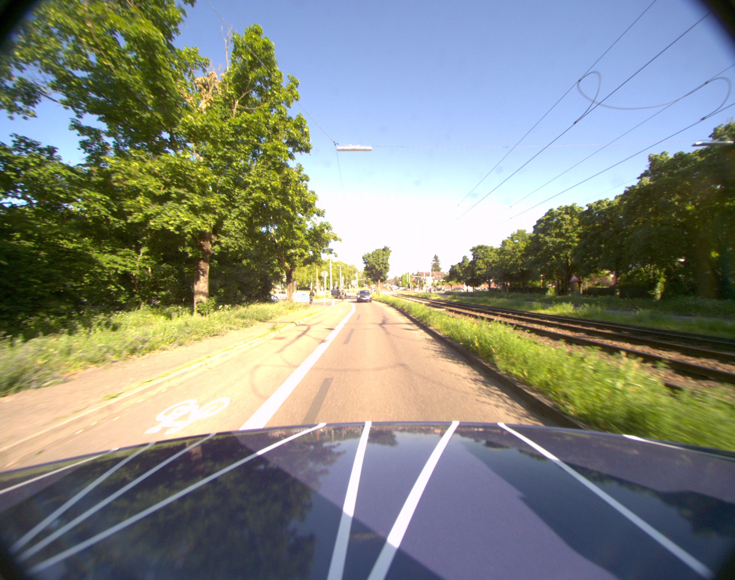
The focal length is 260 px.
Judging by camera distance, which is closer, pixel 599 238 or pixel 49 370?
pixel 49 370

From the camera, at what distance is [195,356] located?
648 centimetres

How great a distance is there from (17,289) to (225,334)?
654 cm

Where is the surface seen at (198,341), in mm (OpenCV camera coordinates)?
(-5043, 1450, 7643)

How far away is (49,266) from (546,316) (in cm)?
2157

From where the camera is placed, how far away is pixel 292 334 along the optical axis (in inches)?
398

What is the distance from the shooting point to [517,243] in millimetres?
44717

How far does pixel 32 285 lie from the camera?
8.05 metres

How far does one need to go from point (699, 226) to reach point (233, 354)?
3360cm

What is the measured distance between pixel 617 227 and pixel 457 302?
1530 centimetres

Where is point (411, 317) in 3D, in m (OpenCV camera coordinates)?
(2.27, 1.34, 13.79)

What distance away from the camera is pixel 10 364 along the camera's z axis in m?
4.43

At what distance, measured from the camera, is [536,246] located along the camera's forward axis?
35.2 metres

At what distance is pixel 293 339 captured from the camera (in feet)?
30.0

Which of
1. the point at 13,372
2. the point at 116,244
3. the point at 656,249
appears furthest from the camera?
the point at 656,249

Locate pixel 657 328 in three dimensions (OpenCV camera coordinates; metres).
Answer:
(10.26, 1.27, 9.17)

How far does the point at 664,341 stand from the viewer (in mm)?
7782

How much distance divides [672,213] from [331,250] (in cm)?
2557

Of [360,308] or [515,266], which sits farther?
[515,266]

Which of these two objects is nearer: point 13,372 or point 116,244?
point 13,372

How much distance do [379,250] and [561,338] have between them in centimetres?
3796

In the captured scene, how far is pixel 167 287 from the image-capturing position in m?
13.3

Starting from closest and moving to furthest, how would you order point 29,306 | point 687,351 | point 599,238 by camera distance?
point 687,351 → point 29,306 → point 599,238
